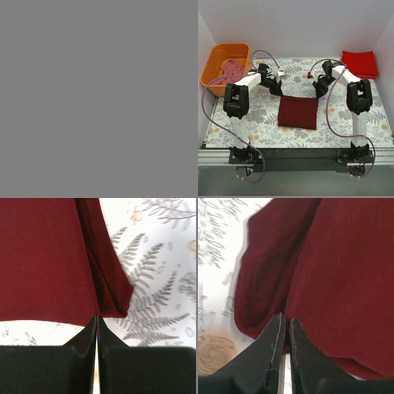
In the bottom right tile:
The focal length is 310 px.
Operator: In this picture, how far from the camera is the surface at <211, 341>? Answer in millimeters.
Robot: Depth: 183 mm.
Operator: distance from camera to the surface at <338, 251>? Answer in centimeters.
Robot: Close to 19.5 cm.
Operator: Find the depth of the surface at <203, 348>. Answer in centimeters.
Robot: Close to 18.1 cm.
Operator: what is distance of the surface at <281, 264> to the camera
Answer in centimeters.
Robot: About 18.7 cm from the camera.
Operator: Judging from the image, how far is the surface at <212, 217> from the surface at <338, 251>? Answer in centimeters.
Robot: They're about 7.8 cm apart.
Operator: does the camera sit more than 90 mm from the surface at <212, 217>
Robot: yes
